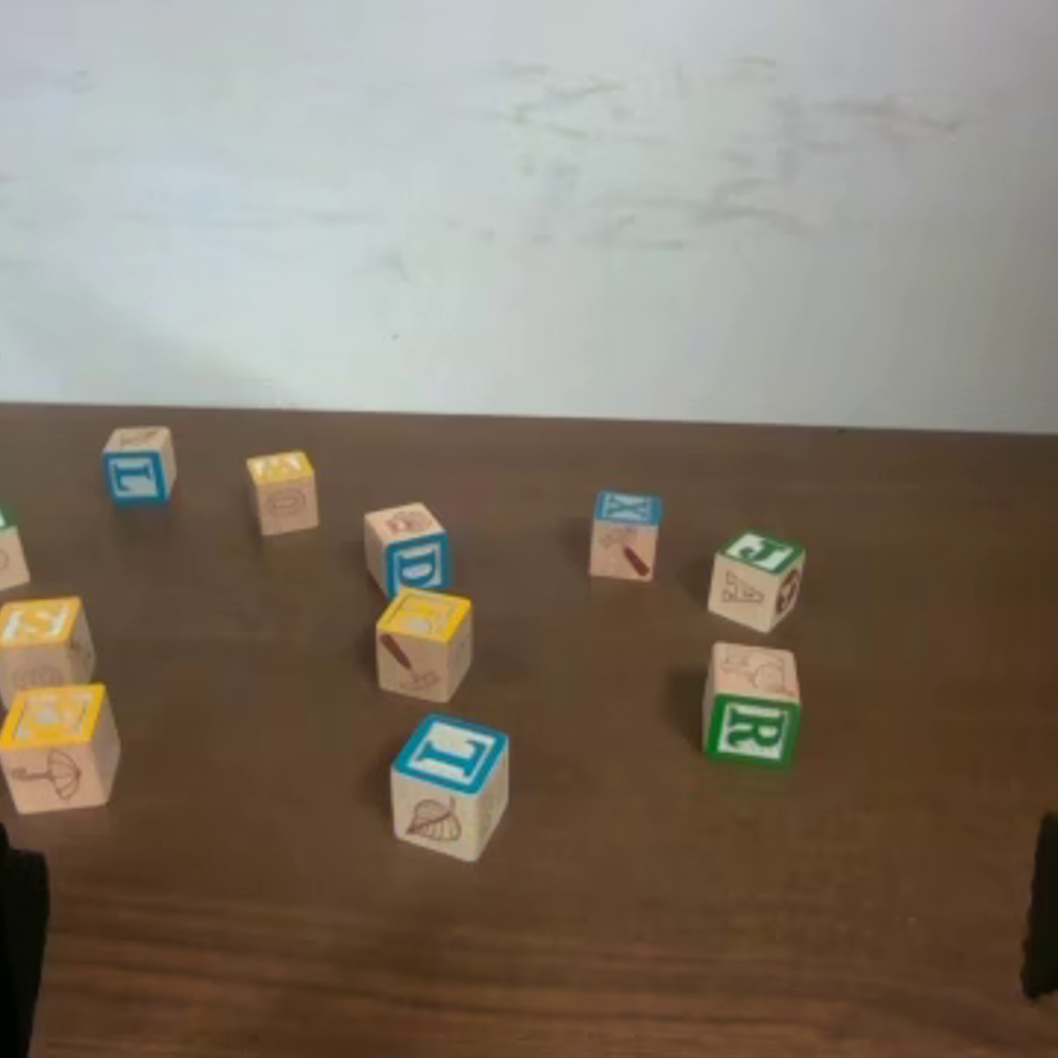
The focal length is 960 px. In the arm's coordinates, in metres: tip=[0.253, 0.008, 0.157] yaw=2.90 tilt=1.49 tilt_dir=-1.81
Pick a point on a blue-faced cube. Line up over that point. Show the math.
Blue-faced cube: at (407, 539)
Spot straight below the gripper: below the picture
Offset right in the picture ≈ -0.038 m
Offset up in the picture ≈ 0.309 m
Picture right, in the arm's axes = (cos(yaw), sin(yaw)) = (cos(2.90), sin(2.90)) = (-0.971, 0.239)
Picture up, in the arm's axes = (-sin(yaw), cos(yaw)) = (-0.239, -0.971)
Move = offset right × picture right + offset up × picture up = -0.038 × (-0.971, 0.239) + 0.309 × (-0.239, -0.971) = (-0.037, -0.309) m
Goal = tip + move = (0.253, 0.008) + (-0.037, -0.309) = (0.216, -0.301) m
Length of the move = √((-0.037)² + (-0.309)²) = 0.311 m
Lined up to begin with (within 0.02 m)? 0.311 ≥ 0.02, so no
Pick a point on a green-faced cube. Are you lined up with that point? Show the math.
Green-faced cube: at (750, 695)
Spot straight below the gripper: below the picture
Offset right in the picture ≈ 0.092 m
Offset up in the picture ≈ 0.202 m
Picture right, in the arm's axes = (cos(yaw), sin(yaw)) = (cos(2.90), sin(2.90)) = (-0.971, 0.239)
Picture up, in the arm's axes = (-sin(yaw), cos(yaw)) = (-0.239, -0.971)
Move = offset right × picture right + offset up × picture up = 0.092 × (-0.971, 0.239) + 0.202 × (-0.239, -0.971) = (-0.138, -0.174) m
Goal = tip + move = (0.253, 0.008) + (-0.138, -0.174) = (0.115, -0.166) m
Length of the move = √((-0.138)² + (-0.174)²) = 0.222 m
Lined up (within 0.02 m)? 0.222 ≥ 0.02, so no
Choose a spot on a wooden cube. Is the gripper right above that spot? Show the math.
Wooden cube: at (60, 745)
Spot straight below the gripper: below the picture
Offset right in the picture ≈ -0.142 m
Offset up in the picture ≈ 0.172 m
Picture right, in the arm's axes = (cos(yaw), sin(yaw)) = (cos(2.90), sin(2.90)) = (-0.971, 0.239)
Picture up, in the arm's axes = (-sin(yaw), cos(yaw)) = (-0.239, -0.971)
Move = offset right × picture right + offset up × picture up = -0.142 × (-0.971, 0.239) + 0.172 × (-0.239, -0.971) = (0.097, -0.201) m
Goal = tip + move = (0.253, 0.008) + (0.097, -0.201) = (0.350, -0.193) m
Length of the move = √(0.097² + (-0.201)²) = 0.223 m
Lined up (within 0.02 m)? 0.223 ≥ 0.02, so no
